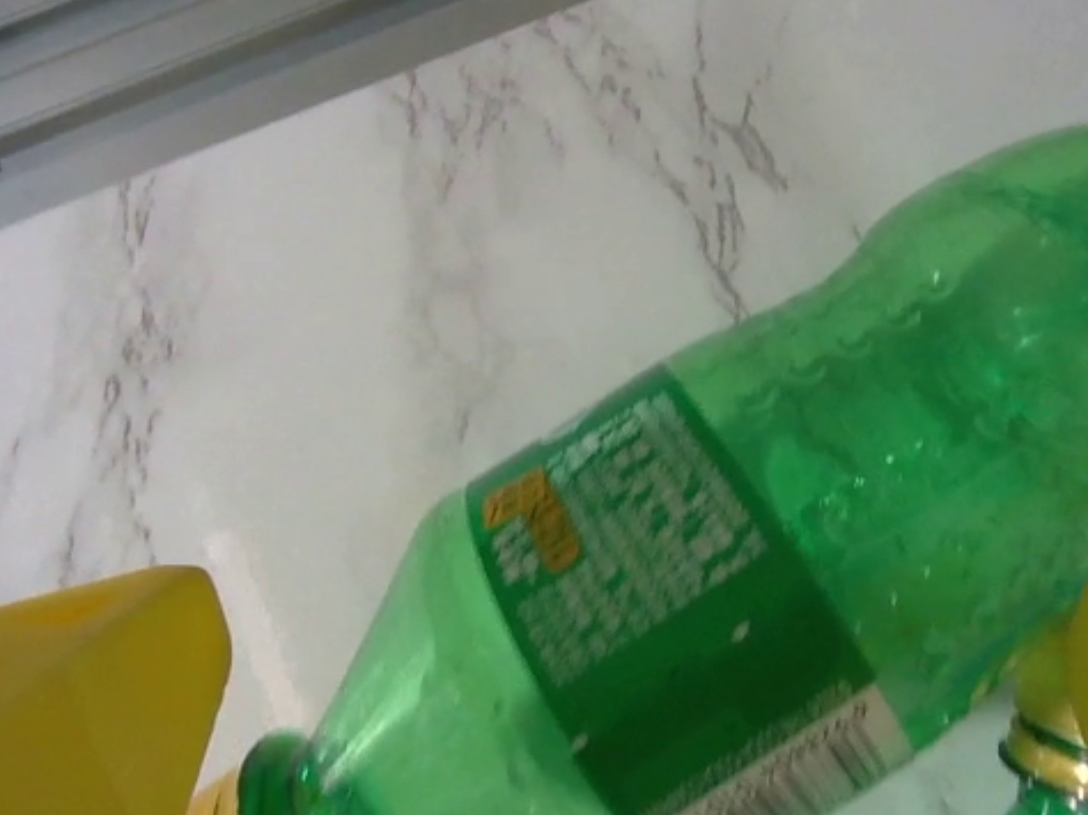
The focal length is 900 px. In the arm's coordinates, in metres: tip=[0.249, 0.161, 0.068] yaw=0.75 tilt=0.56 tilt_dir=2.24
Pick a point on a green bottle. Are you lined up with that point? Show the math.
Green bottle: at (825, 554)
Going straight down, the gripper lands at: (646, 620)
Offset right in the image ≈ 0.020 m
Offset up in the image ≈ 0.008 m
Image right, in the arm's axes = (cos(yaw), sin(yaw)) = (cos(0.75), sin(0.75)) = (0.732, 0.682)
Image up, in the arm's axes = (-sin(yaw), cos(yaw)) = (-0.682, 0.732)
Move = offset right * image right + offset up * image up = 0.020 * (0.732, 0.682) + 0.008 * (-0.682, 0.732) = (0.009, 0.019) m
New position = tip + move = (0.249, 0.161) + (0.009, 0.019) = (0.258, 0.180) m
Length of the move = sqrt(0.009^2 + 0.019^2) = 0.021 m
Lined up (within 0.02 m)? 0.021 >= 0.02, so no
